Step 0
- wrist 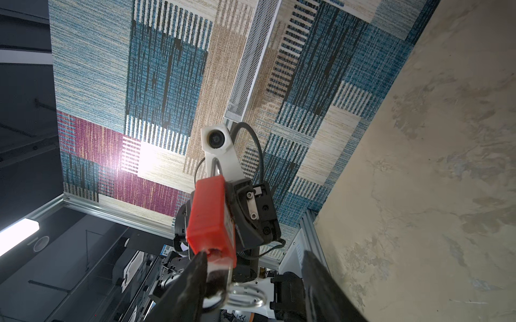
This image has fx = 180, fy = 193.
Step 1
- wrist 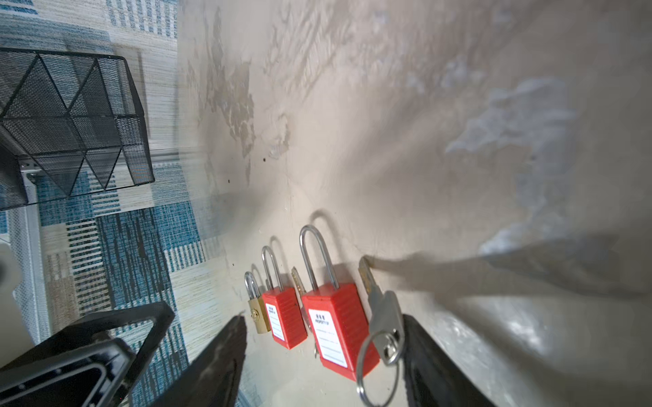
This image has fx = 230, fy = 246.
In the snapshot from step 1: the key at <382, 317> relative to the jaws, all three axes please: 2.7 centimetres to the right, then 0.2 centimetres up, then 0.4 centimetres forward
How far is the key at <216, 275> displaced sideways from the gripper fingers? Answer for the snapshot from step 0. 2.0 centimetres to the left
